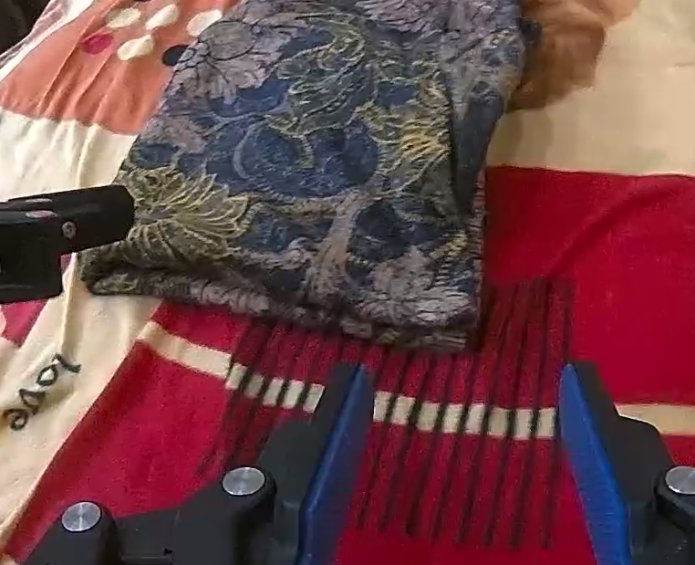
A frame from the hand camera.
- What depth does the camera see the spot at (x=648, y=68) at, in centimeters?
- About 27.5cm from the camera.
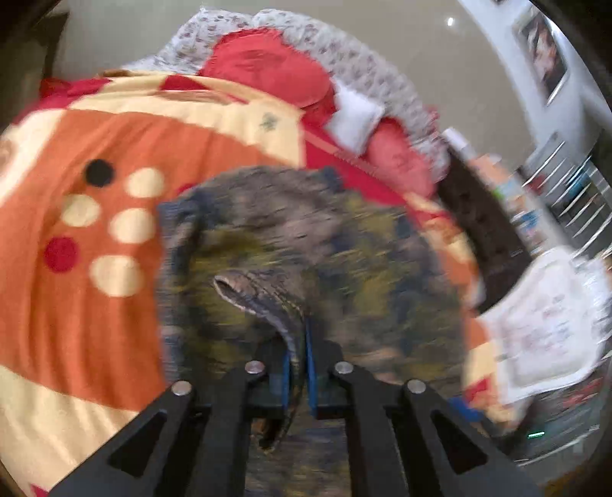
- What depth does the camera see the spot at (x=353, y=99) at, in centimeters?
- About 64.7cm from the camera.
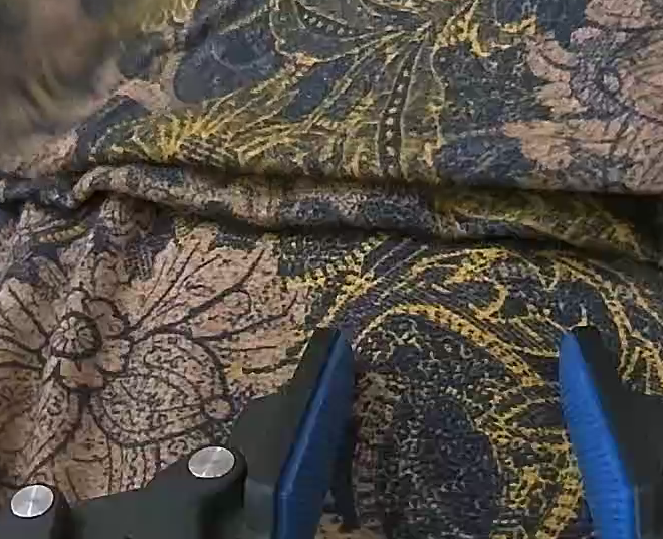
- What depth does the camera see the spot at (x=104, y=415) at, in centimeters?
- About 14.2cm from the camera.
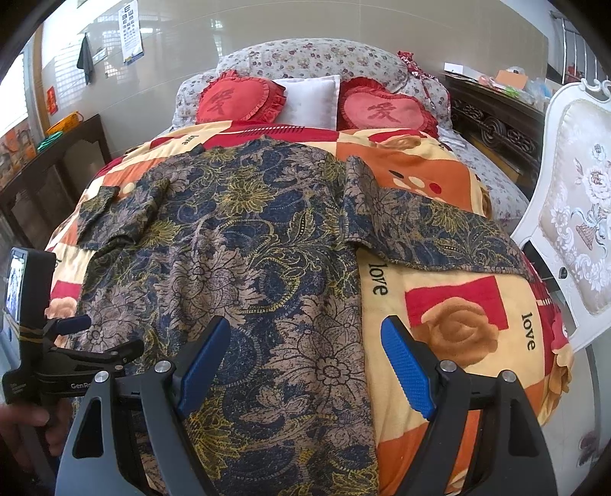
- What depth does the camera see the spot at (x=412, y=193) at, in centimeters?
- About 35.7cm from the camera.
